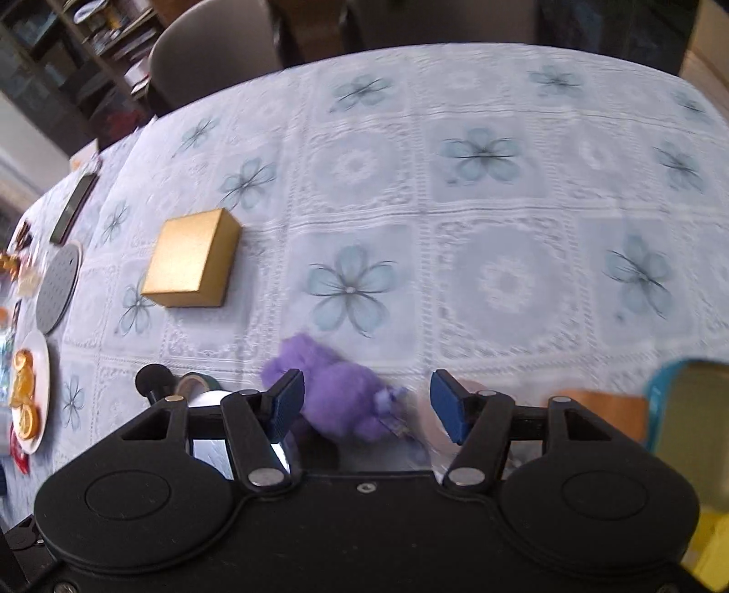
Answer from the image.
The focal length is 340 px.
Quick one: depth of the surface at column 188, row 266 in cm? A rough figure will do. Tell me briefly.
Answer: The surface at column 188, row 266 is at a depth of 27 cm.
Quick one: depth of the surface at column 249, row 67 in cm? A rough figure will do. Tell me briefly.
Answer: The surface at column 249, row 67 is at a depth of 77 cm.
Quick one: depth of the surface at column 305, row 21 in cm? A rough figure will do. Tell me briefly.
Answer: The surface at column 305, row 21 is at a depth of 74 cm.
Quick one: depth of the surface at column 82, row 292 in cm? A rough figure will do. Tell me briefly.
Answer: The surface at column 82, row 292 is at a depth of 37 cm.
